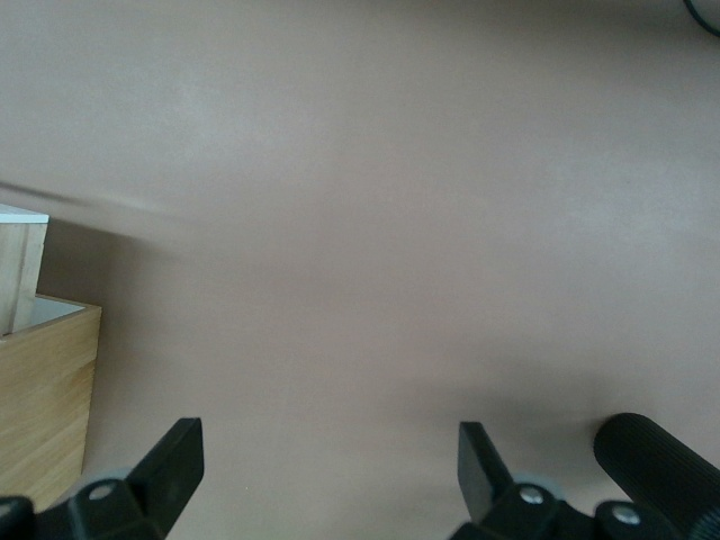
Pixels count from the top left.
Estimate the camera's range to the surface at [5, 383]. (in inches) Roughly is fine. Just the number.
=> 17
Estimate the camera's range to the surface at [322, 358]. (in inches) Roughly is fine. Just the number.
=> 23
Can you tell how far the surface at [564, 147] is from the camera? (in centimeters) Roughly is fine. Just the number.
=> 54
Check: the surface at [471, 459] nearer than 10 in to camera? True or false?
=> true
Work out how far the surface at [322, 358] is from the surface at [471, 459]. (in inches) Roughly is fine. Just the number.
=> 18
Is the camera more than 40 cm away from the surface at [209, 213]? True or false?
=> true
